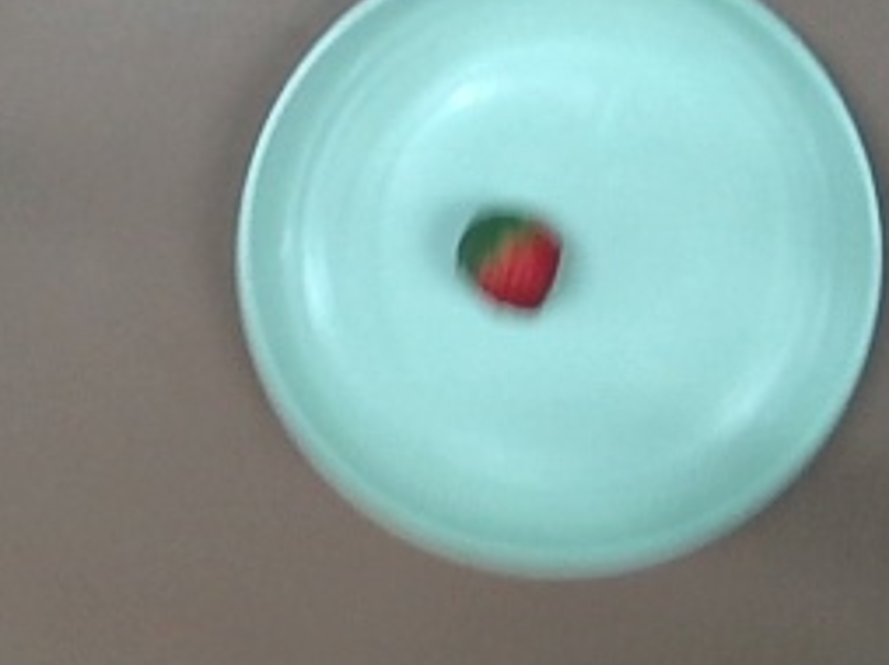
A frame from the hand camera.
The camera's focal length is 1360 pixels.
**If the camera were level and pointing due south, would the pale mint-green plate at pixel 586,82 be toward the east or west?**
west

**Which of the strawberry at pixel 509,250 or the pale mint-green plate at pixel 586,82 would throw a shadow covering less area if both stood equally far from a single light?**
the strawberry

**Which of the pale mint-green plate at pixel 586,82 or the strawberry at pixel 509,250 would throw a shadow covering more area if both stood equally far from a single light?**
the pale mint-green plate

